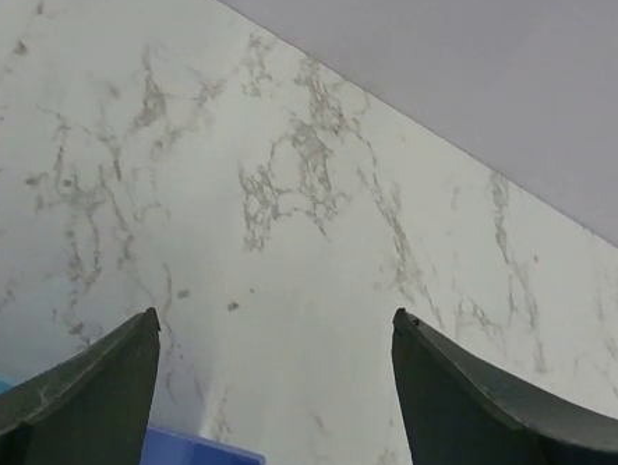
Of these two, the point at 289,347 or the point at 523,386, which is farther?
the point at 289,347

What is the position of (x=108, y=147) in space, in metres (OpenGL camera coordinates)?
(-0.105, 0.044, -0.280)

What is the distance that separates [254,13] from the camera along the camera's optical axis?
13.19 inches

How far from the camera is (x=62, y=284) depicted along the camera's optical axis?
0.255m

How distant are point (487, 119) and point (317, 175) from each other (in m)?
0.123

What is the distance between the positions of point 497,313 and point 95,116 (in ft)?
0.959

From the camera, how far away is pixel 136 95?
0.294 metres

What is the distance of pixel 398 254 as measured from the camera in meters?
0.358

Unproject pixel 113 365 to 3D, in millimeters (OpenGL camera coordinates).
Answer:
(-39, -27, -107)

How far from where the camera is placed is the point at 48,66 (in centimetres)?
27.4

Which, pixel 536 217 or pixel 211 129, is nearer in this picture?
pixel 211 129

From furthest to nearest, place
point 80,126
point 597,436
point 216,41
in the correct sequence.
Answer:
point 216,41
point 80,126
point 597,436

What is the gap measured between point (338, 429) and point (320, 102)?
0.658ft

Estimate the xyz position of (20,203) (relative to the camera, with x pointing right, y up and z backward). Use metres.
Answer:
(-0.138, 0.014, -0.253)

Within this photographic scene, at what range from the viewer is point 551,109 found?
0.346 m

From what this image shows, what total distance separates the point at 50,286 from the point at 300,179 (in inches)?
6.07

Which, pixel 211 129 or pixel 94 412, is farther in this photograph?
pixel 211 129

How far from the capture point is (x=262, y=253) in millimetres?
311

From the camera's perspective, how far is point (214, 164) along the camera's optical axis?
1.009 feet

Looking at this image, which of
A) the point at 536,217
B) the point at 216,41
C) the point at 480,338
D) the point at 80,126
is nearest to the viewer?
the point at 80,126

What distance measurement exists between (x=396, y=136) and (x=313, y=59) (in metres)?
0.077

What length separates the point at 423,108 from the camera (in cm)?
37.6

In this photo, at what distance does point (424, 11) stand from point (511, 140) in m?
0.124
